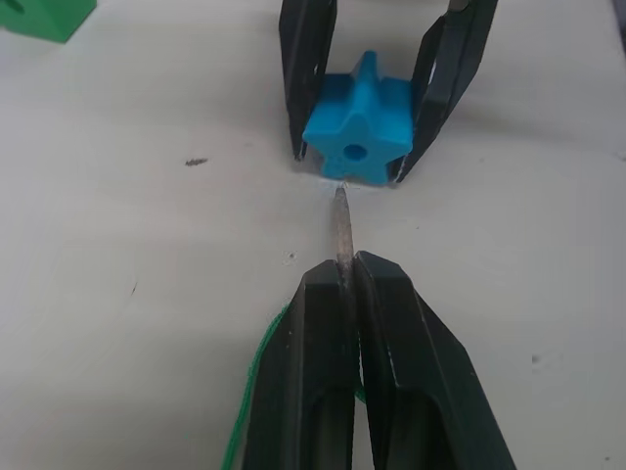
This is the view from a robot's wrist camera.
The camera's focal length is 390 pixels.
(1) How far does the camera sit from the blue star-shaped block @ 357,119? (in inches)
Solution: Somewhere near 4.1 in.
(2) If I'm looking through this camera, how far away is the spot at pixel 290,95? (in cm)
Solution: I'd say 11.2 cm.
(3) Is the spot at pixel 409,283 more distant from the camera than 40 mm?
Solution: yes
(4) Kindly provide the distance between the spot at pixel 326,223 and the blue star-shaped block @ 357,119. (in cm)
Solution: Straight line: 3.3 cm.
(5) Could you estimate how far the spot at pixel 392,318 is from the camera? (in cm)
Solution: Close to 6.7 cm.
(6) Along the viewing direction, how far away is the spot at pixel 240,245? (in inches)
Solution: 4.5 in from the camera.
